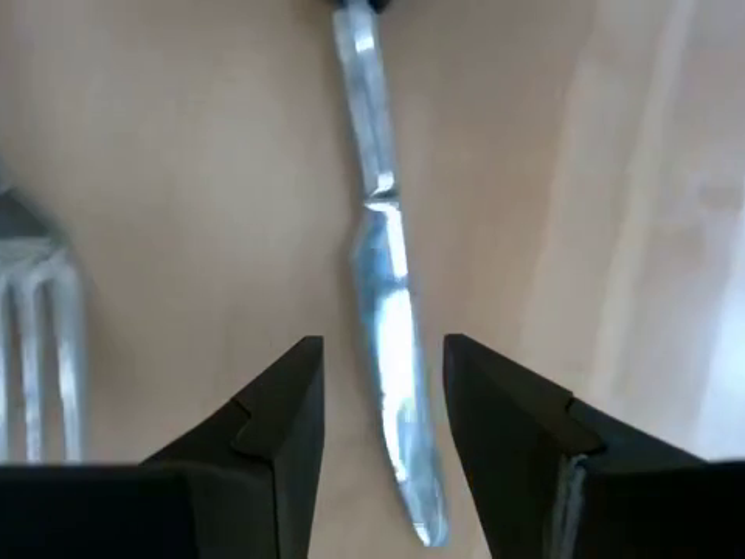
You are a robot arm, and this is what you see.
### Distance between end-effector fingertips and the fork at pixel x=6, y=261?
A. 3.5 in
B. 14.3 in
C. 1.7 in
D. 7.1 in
A.

